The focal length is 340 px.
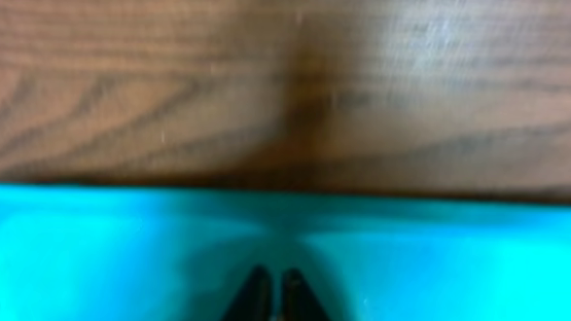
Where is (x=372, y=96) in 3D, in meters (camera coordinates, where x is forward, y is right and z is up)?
(0.105, 0.027, 0.020)

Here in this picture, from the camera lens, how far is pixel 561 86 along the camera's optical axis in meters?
0.10

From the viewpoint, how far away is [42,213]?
0.421 ft

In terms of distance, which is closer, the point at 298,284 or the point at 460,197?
the point at 298,284

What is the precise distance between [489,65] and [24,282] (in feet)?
0.63

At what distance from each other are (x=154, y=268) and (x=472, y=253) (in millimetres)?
112

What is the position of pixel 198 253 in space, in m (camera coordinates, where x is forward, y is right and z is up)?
(0.122, -0.032, -0.034)

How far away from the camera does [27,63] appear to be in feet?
0.41

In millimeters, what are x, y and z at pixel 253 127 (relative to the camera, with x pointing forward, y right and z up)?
(113, -11, 11)

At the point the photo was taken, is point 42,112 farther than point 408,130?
Yes

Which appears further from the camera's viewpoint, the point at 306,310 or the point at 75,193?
the point at 75,193

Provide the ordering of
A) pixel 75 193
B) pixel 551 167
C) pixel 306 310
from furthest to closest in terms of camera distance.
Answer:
pixel 75 193 > pixel 551 167 > pixel 306 310

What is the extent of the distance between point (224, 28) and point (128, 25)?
3.5cm

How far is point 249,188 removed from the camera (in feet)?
0.39

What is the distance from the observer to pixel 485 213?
0.10 metres

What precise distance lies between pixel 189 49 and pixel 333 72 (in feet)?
0.16

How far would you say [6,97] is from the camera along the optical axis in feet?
0.42

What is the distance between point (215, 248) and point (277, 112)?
0.05 meters

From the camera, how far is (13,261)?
136mm

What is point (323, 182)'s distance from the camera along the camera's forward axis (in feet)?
0.37

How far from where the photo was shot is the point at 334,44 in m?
0.10

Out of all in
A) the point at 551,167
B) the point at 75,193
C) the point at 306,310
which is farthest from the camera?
the point at 75,193

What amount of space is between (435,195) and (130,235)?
11.0cm
